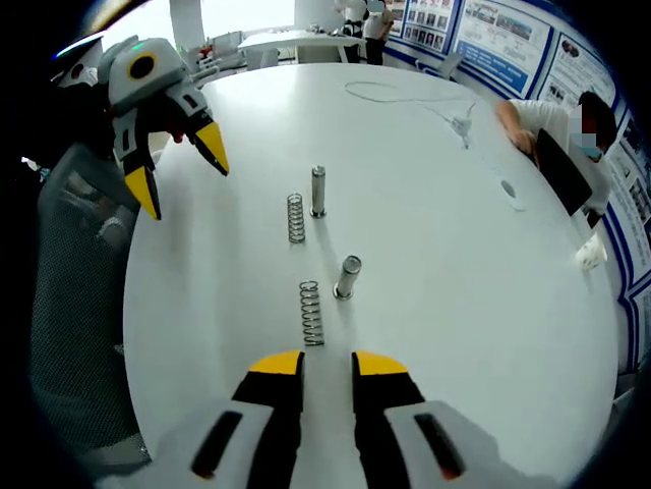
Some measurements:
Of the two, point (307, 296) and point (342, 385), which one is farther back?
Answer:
Point (307, 296).
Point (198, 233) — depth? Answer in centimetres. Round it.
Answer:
20 centimeters.
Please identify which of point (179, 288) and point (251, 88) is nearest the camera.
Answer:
Point (179, 288).
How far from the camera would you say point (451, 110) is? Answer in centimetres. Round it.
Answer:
41 centimeters.
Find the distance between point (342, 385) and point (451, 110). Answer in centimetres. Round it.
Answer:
64 centimeters.
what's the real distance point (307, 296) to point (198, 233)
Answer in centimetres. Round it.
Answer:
14 centimeters.
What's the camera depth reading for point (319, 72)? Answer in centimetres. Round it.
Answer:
47 centimeters.
